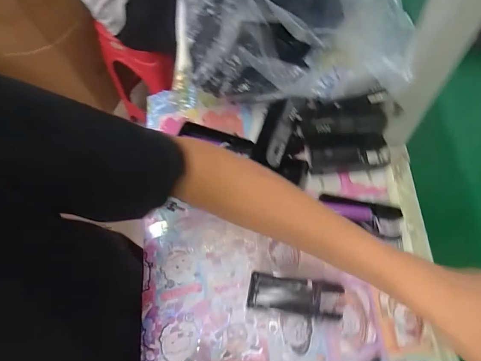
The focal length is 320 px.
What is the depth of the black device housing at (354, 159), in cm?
44.2
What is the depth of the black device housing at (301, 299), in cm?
37.4
